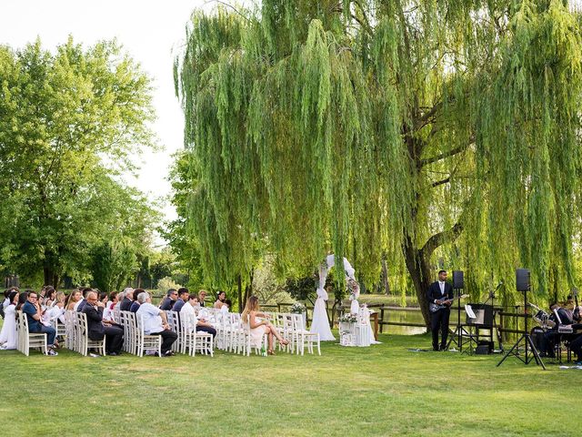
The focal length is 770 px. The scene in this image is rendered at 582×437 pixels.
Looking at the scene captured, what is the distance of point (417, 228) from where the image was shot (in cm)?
1778

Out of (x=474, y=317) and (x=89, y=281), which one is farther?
(x=89, y=281)

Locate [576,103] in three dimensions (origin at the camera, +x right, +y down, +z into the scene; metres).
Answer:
(5.16, -2.08, 13.87)

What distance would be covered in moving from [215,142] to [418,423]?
30.7 feet

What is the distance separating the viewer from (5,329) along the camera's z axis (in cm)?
1565

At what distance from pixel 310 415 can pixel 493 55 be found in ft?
32.7

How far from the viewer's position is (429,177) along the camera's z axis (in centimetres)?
1778

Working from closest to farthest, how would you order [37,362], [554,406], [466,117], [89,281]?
[554,406] → [37,362] → [466,117] → [89,281]

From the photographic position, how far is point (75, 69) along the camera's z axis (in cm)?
3312

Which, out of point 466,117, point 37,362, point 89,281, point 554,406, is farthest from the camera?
point 89,281

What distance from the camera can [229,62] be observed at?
15.4 metres

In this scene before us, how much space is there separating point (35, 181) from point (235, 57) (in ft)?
65.4

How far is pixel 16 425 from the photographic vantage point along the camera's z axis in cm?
721

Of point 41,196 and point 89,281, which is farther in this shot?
point 89,281

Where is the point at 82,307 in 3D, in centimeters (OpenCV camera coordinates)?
(-394, 167, 1449)

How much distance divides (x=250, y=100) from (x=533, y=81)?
529 cm

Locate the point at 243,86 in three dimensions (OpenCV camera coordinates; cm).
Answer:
(-94, -259, 1512)

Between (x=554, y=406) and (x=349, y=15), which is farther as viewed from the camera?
(x=349, y=15)

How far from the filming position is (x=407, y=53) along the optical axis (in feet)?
52.1

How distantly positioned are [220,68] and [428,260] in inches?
288

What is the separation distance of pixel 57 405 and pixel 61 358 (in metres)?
5.40

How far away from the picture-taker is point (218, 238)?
16734 millimetres

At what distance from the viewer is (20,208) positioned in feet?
99.4
